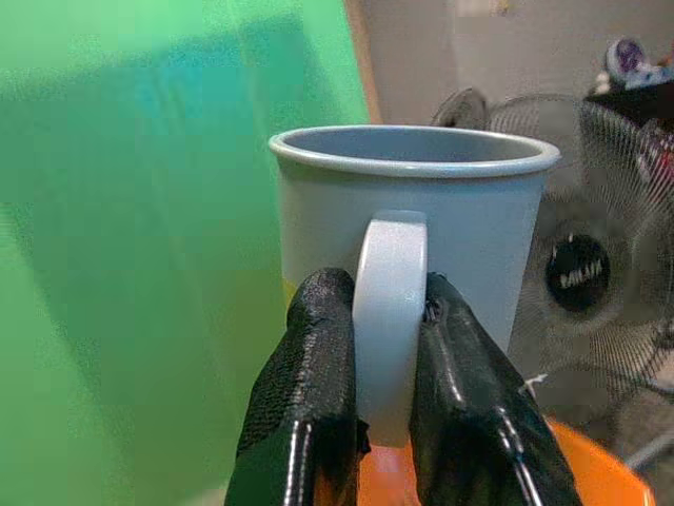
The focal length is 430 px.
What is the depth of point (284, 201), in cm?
12.0
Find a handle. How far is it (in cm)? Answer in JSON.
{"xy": [390, 295], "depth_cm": 7.3}
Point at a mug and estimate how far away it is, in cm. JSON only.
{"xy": [390, 205], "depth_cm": 9.4}
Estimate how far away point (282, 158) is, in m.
0.111
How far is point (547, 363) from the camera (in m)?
0.569
